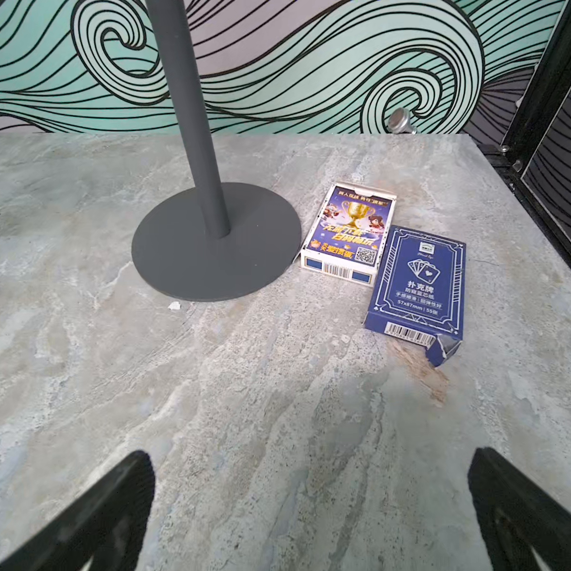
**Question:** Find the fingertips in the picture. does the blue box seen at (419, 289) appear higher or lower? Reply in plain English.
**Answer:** In the picture, the blue box seen at (419, 289) appears higher than the fingertips.

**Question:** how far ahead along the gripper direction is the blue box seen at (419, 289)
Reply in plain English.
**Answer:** Roughly 140 millimeters.

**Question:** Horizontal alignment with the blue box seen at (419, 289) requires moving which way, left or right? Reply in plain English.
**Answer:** The answer is right.

